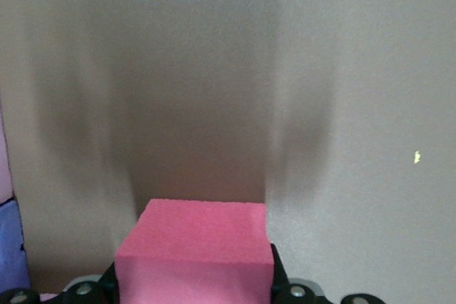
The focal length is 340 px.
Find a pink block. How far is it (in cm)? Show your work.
Location: (195, 263)
Endpoints: (116, 273), (272, 273)
Apparent size = 272 - 116 = 156 px
True size ~ 5.7 cm
Depth = focal length * true size / apparent size = 340 * 5.7 / 156 = 12.4 cm
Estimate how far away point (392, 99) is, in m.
0.158
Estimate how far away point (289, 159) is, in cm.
16.8
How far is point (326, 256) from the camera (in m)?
0.179
